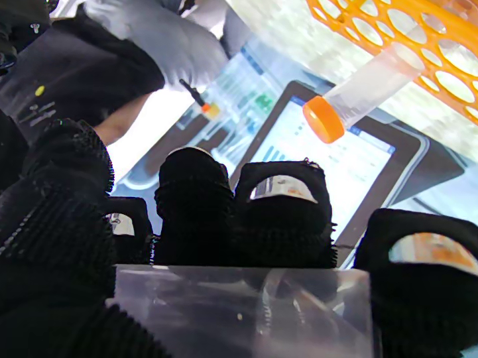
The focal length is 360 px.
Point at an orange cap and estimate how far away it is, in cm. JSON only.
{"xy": [325, 123], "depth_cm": 25.0}
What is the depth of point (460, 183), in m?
0.60
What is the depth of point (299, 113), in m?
0.90
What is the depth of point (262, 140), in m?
0.94
